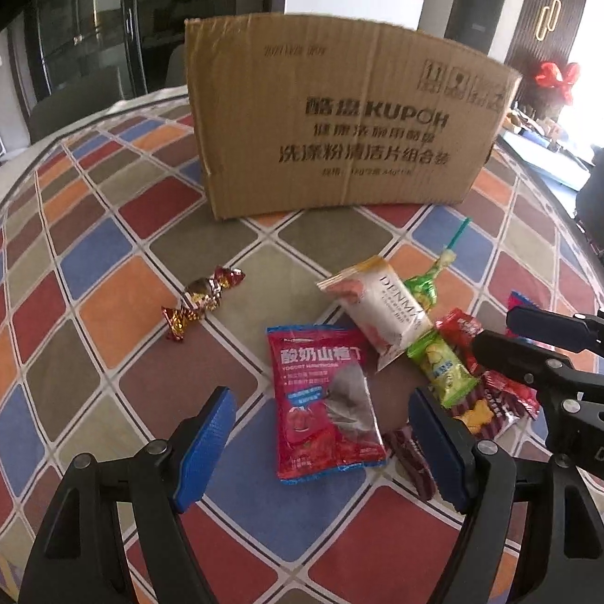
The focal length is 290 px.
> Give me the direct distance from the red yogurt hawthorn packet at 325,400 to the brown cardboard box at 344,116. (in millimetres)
163 mm
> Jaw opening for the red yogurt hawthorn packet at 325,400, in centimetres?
4.5 cm
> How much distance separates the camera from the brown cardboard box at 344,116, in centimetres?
14.4 cm
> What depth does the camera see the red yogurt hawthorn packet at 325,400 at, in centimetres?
13.2 cm
